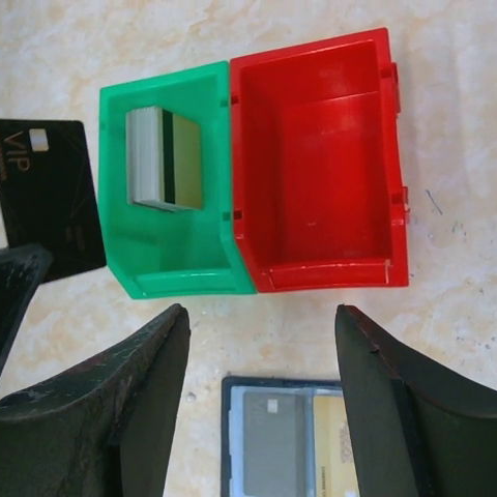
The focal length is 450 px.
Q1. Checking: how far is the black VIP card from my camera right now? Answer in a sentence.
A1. The distance from the camera to the black VIP card is 9 in.

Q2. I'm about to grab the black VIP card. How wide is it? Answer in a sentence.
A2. The estimated width of the black VIP card is 2 in.

